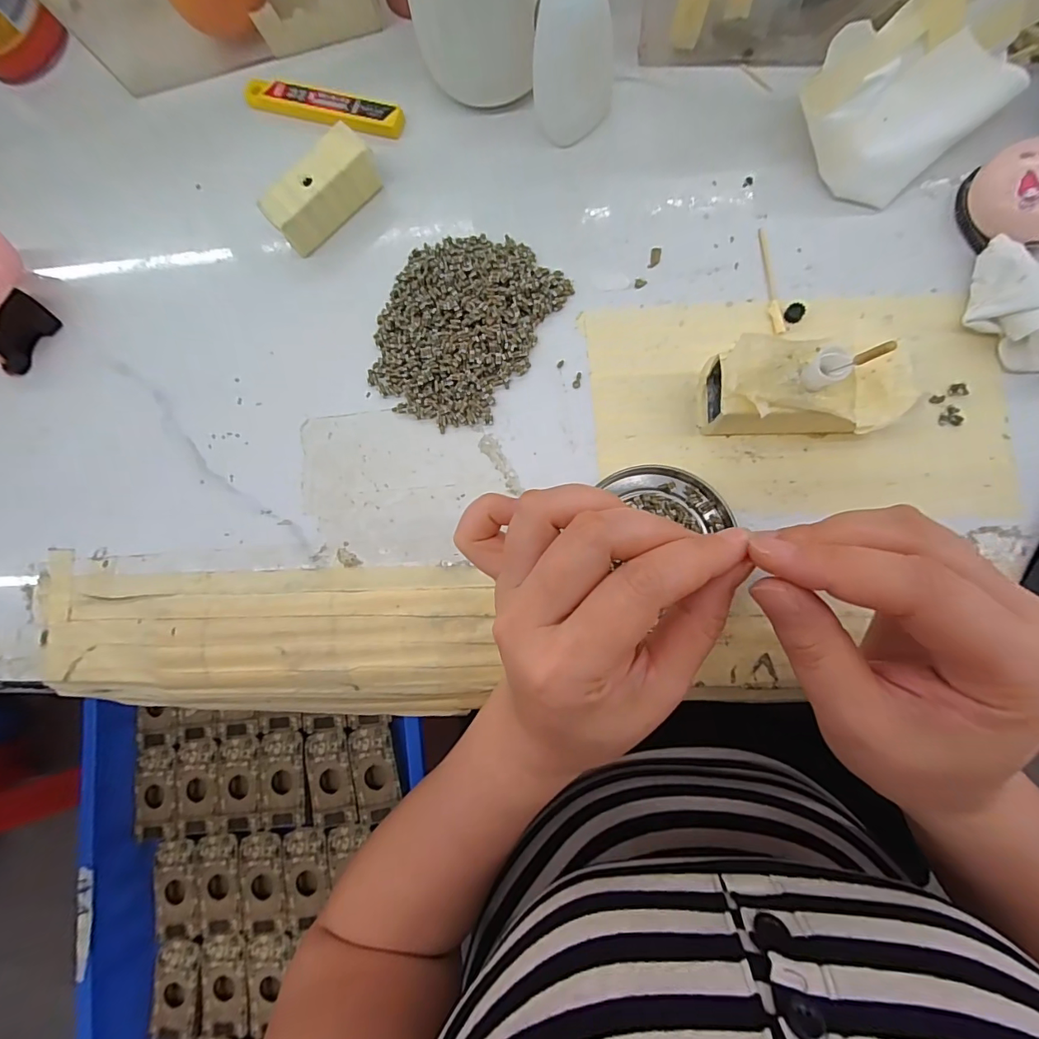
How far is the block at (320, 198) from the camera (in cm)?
27.0
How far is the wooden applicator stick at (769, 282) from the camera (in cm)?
24.7
